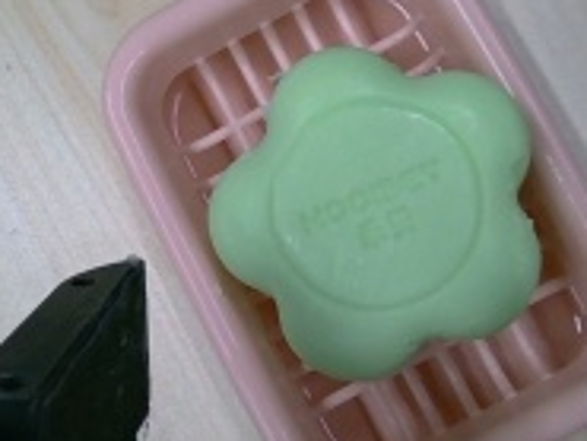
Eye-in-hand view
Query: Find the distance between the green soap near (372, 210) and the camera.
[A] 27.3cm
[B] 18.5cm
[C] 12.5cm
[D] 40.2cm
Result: [C] 12.5cm
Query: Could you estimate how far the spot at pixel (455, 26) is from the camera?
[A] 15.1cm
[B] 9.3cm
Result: [A] 15.1cm
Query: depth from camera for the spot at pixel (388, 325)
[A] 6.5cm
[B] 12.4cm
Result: [B] 12.4cm
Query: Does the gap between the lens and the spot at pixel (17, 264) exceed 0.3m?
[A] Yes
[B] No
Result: [B] No
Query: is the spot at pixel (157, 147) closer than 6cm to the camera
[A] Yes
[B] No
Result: [B] No
